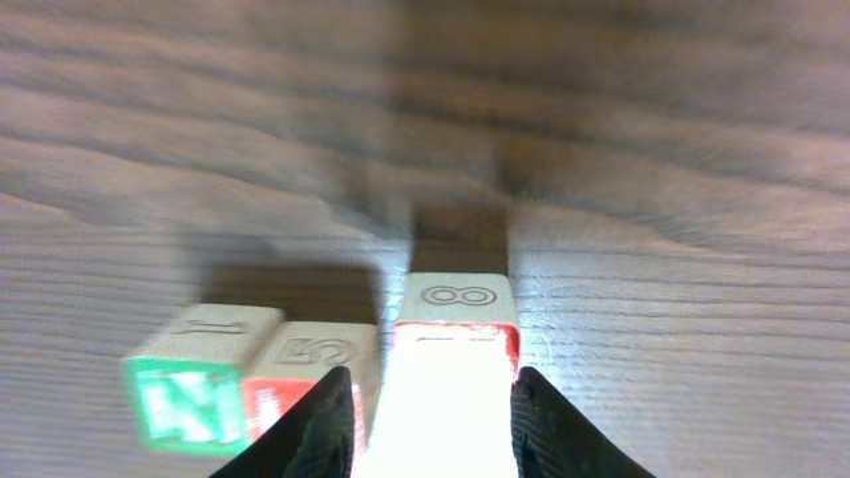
Operator: What is the fingertip distance to the green-topped cube in inches?
Robot: 2.5
